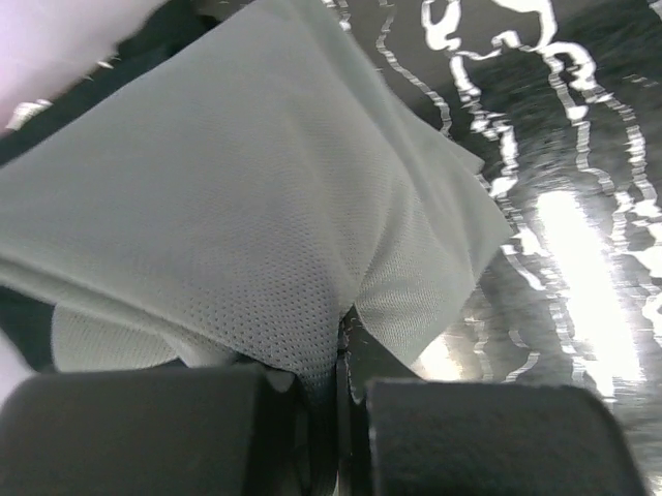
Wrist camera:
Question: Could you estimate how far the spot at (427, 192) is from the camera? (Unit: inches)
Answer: 7.1

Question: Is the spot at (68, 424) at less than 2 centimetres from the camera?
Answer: no

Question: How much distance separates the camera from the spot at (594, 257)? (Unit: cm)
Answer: 24.5

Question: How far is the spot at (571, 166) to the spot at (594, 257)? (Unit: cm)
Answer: 5.8

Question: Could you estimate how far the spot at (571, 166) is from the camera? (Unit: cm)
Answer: 23.7

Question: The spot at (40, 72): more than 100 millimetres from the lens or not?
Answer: yes

